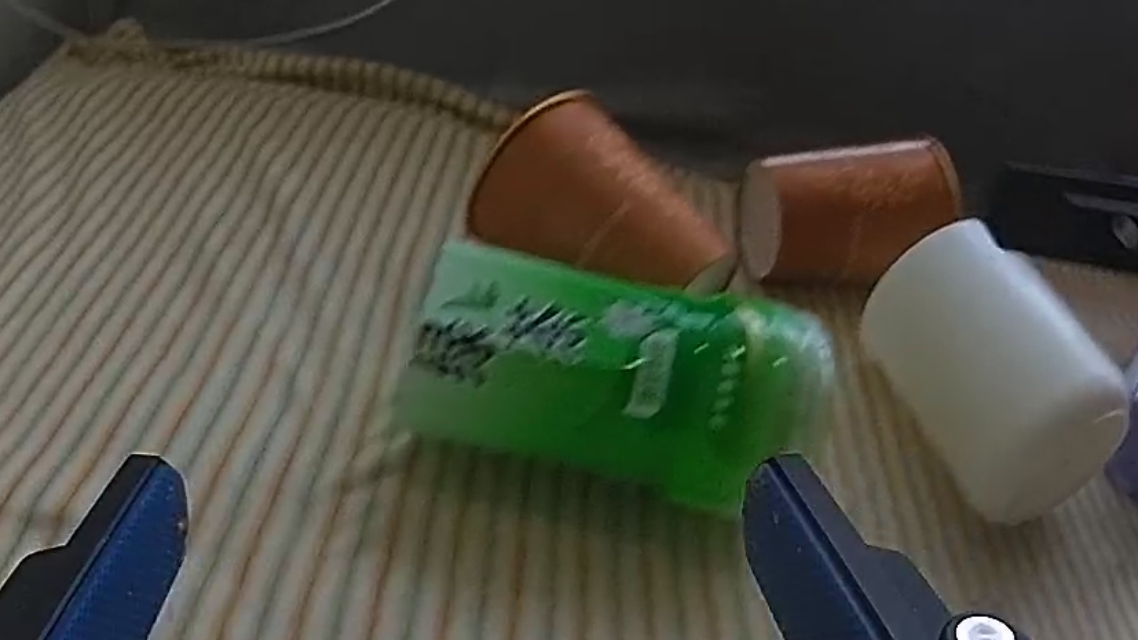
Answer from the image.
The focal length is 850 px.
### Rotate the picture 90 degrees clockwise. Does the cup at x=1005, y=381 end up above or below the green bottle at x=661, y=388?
below

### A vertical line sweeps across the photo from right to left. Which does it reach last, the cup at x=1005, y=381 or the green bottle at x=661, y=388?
the green bottle

